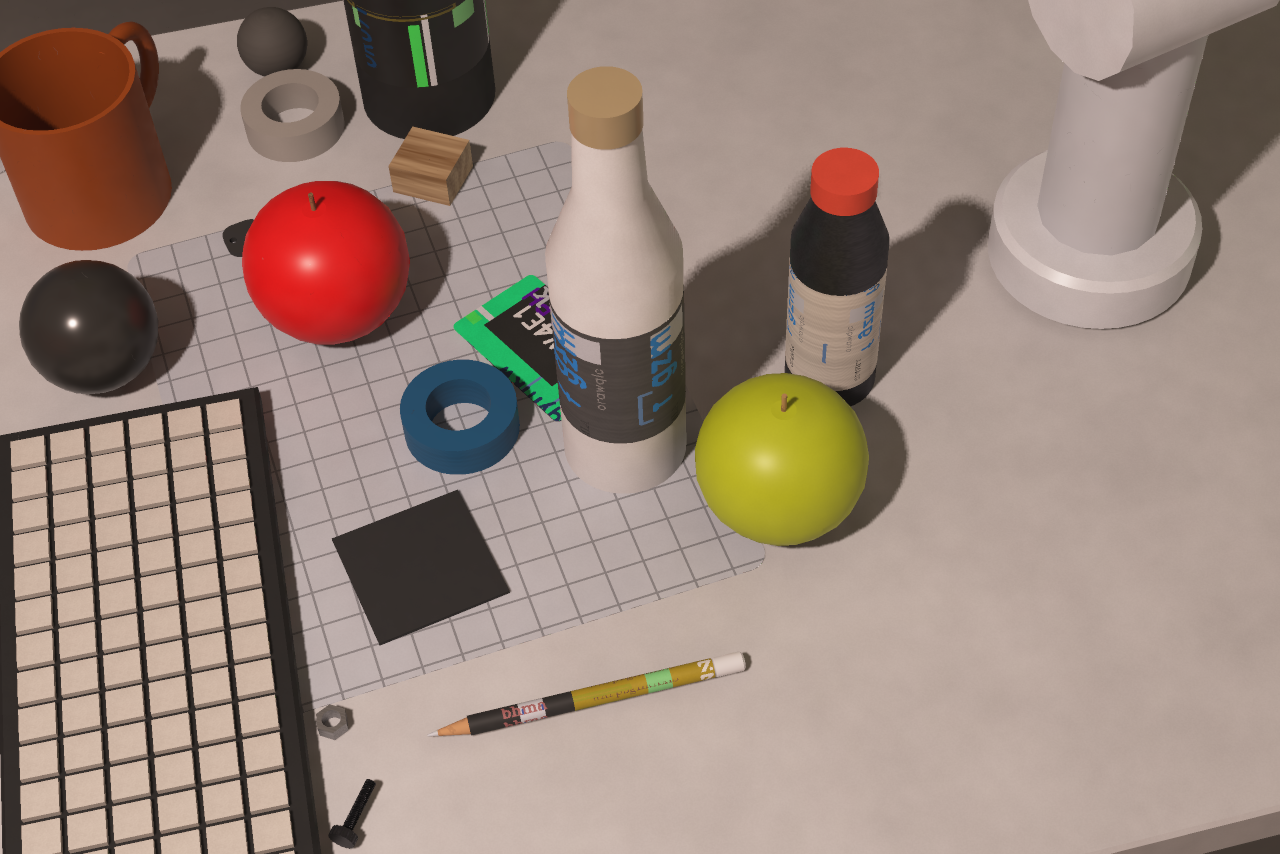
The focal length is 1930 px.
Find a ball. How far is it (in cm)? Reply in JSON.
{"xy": [88, 327], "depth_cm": 92.7}
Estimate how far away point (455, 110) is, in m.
1.07
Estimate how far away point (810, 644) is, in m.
0.88
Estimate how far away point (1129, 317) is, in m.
0.97
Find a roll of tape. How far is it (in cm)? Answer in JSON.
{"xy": [468, 442], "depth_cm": 92.6}
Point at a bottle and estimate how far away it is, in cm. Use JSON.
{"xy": [838, 276], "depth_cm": 87.9}
